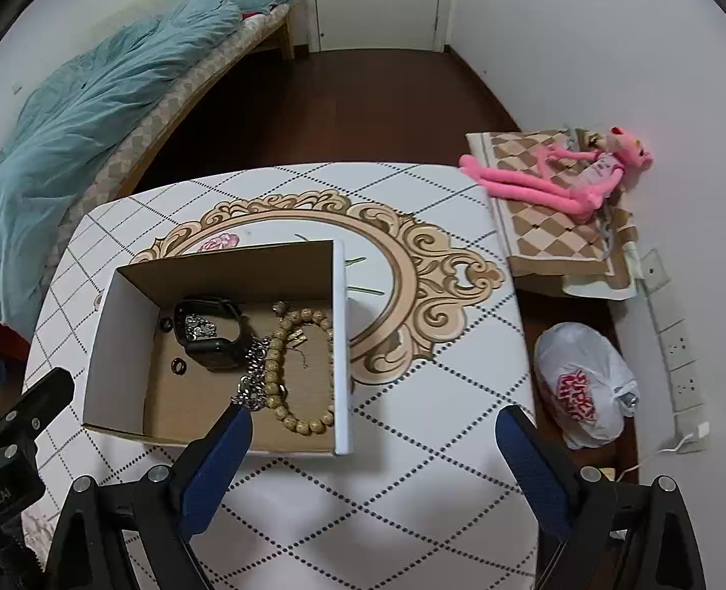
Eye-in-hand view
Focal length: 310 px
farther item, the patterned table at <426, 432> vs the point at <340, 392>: The patterned table at <426, 432>.
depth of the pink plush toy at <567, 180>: 64 centimeters.
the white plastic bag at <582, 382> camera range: 46 centimeters.
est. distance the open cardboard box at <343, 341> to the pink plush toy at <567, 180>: 79 centimeters.
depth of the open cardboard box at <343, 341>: 15 centimeters.
